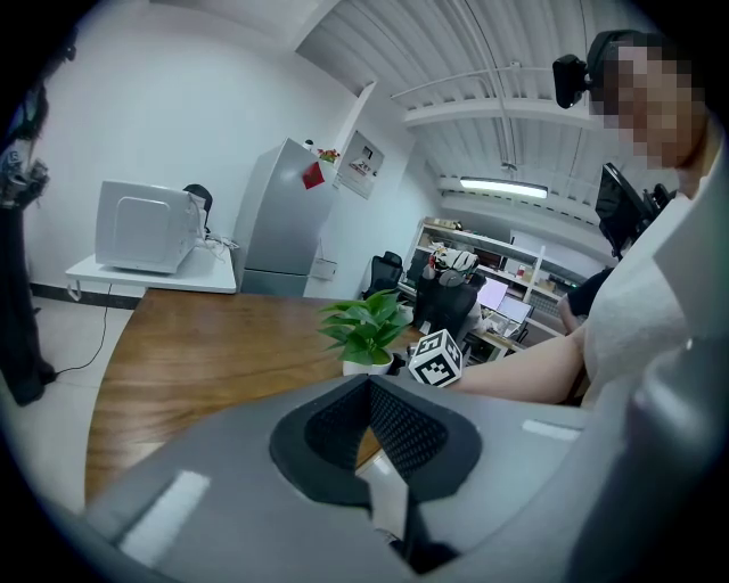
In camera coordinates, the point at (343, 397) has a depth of 0.08 m.
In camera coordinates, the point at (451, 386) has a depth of 0.25 m.
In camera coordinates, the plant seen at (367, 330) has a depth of 0.29 m.
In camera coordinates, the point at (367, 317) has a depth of 0.29 m.
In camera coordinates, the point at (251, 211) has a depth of 0.95 m.
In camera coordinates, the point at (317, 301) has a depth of 0.74 m.
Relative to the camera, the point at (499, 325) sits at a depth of 1.36 m.
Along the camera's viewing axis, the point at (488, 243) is 2.30 m out.
